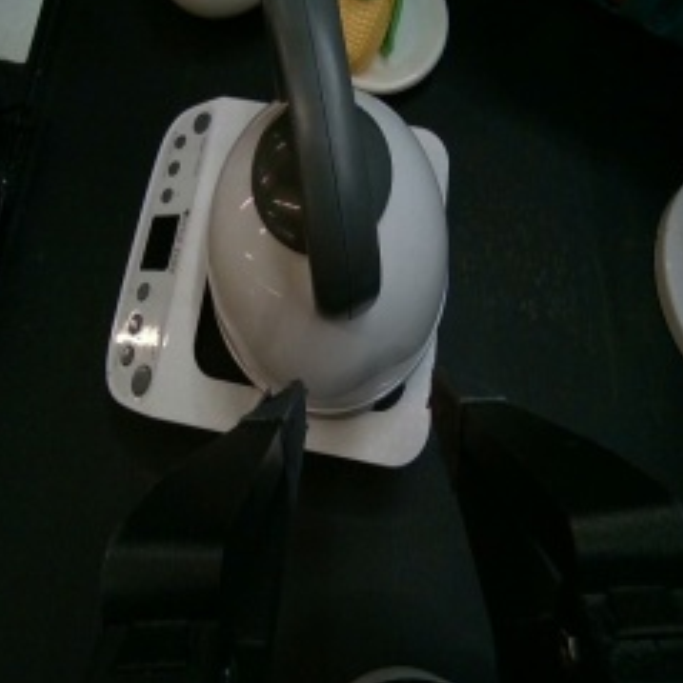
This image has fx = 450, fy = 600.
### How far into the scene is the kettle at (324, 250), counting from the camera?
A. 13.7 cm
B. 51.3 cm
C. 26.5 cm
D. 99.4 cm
A. 13.7 cm

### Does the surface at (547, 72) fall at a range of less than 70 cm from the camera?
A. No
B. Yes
B. Yes

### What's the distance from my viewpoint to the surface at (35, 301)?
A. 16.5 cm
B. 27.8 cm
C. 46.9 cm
B. 27.8 cm

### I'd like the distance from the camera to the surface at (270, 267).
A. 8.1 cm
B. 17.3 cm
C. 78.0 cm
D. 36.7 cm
B. 17.3 cm

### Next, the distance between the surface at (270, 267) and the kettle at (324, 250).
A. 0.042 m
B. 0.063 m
A. 0.042 m

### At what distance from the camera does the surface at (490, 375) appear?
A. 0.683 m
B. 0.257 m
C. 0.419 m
B. 0.257 m

